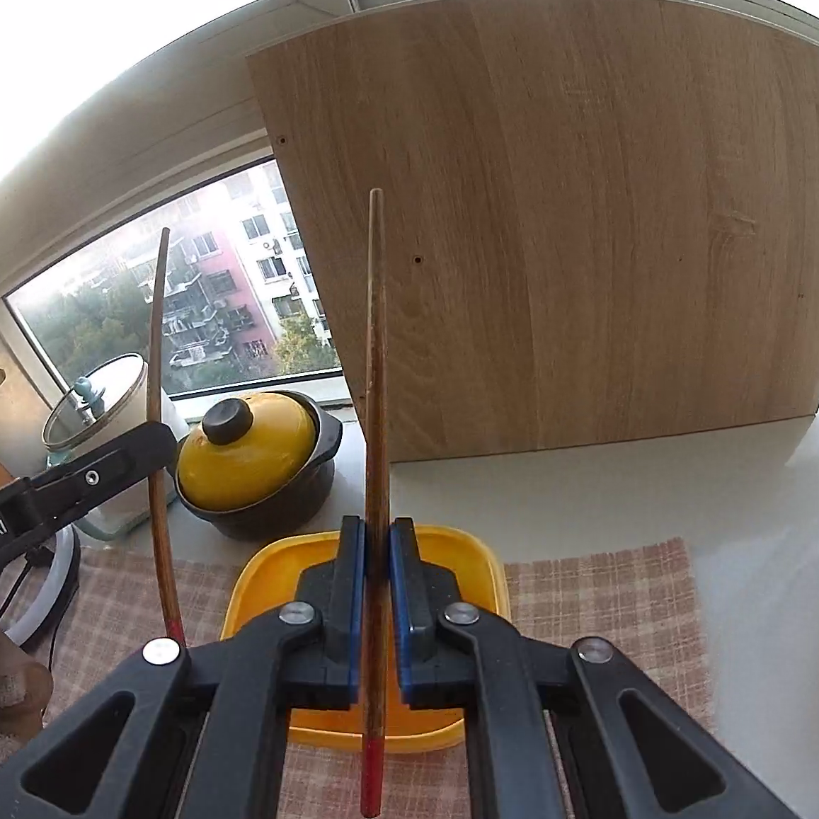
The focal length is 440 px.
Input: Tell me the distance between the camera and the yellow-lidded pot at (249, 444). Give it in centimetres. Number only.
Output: 38.8
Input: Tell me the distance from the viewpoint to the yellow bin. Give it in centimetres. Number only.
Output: 23.9
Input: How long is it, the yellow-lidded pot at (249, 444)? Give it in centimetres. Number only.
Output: 14.9
